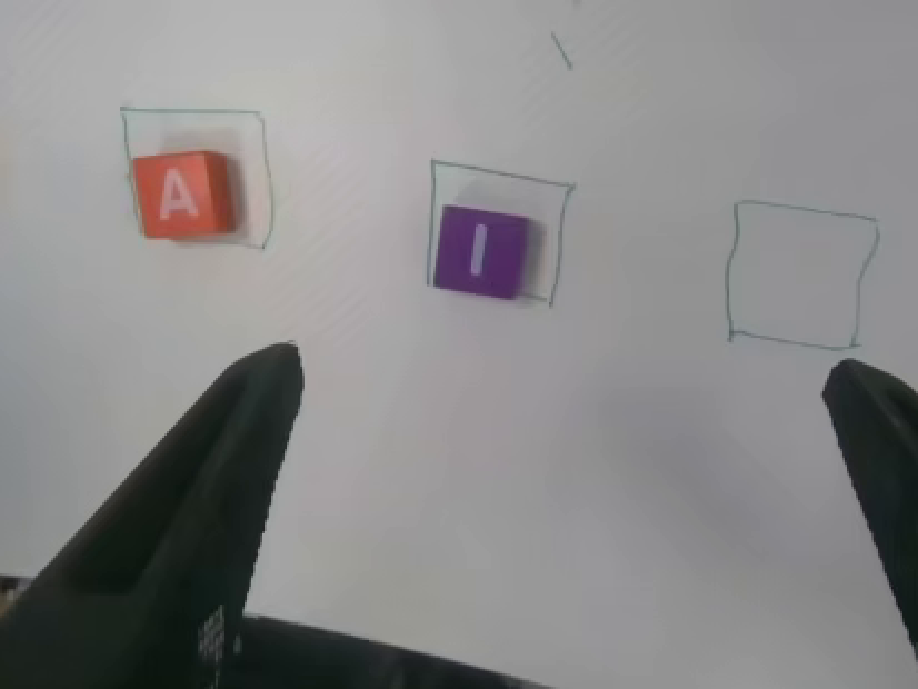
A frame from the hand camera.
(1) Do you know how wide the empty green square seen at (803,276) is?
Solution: Roughly 4.9 centimetres
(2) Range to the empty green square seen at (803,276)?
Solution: Roughly 26.0 centimetres
